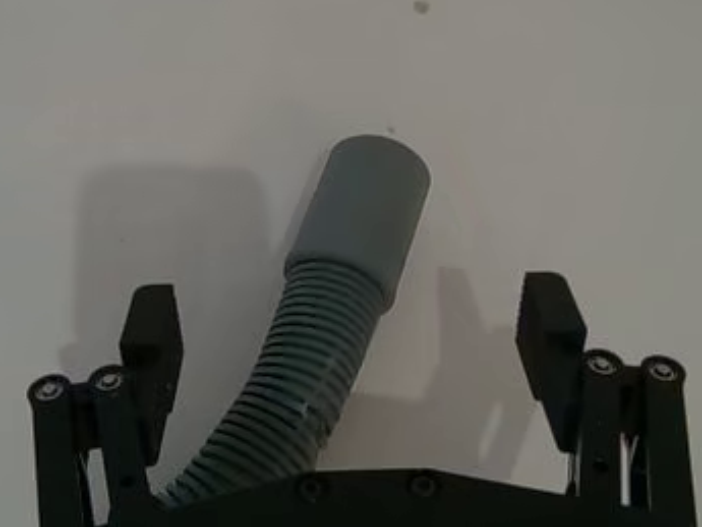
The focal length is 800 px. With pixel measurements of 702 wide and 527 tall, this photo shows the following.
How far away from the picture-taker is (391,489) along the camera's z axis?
0.12m

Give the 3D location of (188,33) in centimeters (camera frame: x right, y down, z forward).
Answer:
(-4.8, -6.8, 23.0)

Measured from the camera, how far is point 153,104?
217mm

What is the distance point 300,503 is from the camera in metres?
0.11

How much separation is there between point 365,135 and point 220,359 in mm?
65

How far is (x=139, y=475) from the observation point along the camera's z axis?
0.14m

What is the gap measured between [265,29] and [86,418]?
0.13 m

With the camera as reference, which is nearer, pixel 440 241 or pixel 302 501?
pixel 302 501

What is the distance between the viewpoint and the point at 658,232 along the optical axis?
21.7cm

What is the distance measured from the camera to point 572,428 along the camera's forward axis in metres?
0.16

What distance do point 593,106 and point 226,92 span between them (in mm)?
105

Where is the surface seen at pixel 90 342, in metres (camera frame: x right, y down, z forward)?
(-0.060, 0.018, 0.184)

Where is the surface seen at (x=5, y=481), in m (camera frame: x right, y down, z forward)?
(-0.073, 0.046, 0.168)

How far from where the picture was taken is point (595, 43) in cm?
24.4

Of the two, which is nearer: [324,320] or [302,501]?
[302,501]

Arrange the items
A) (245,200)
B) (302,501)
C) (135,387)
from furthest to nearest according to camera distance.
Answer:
(245,200) > (135,387) > (302,501)

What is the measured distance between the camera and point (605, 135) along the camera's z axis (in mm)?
227

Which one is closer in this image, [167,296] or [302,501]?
[302,501]

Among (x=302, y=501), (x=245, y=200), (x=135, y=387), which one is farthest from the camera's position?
(x=245, y=200)

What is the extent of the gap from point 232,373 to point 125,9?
0.390 feet

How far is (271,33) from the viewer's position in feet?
0.76

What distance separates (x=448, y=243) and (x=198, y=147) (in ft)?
0.23

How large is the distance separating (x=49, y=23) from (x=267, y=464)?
5.79 inches
